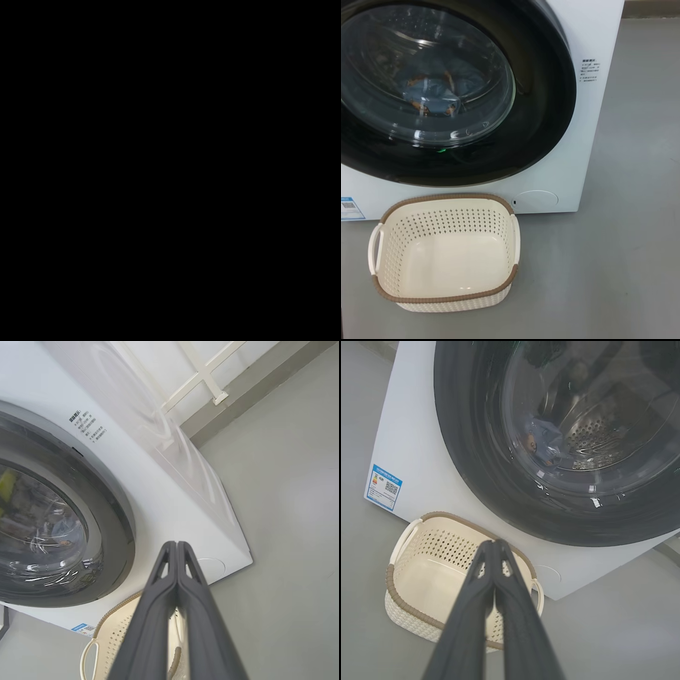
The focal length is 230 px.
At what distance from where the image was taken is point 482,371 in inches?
12.10

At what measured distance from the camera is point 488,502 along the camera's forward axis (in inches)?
16.36

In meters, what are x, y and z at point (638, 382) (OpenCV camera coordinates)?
(0.180, -0.180, 0.323)

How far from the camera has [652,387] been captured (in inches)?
12.59

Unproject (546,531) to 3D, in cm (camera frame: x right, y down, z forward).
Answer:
(6.6, 3.8, 42.7)

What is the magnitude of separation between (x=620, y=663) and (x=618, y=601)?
0.686ft

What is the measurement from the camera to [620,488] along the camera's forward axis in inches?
15.96

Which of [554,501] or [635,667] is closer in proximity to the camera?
[554,501]

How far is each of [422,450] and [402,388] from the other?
0.103 meters

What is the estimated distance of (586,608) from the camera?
0.706 meters

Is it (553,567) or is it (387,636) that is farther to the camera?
(553,567)

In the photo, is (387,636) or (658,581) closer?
(387,636)

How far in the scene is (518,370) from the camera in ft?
1.075

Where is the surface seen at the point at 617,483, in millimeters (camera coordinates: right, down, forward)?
(187, -47, 408)

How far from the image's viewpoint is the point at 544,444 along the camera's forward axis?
17.36 inches

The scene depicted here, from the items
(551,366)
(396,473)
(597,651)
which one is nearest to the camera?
(551,366)

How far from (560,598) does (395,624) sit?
0.440 m

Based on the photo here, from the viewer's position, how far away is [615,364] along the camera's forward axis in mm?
318

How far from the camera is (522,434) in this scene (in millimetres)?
401

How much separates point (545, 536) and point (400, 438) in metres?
0.316

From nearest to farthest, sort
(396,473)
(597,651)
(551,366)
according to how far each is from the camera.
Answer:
(551,366)
(396,473)
(597,651)

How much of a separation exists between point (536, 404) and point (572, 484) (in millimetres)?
152

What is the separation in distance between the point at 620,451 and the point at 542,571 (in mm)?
319
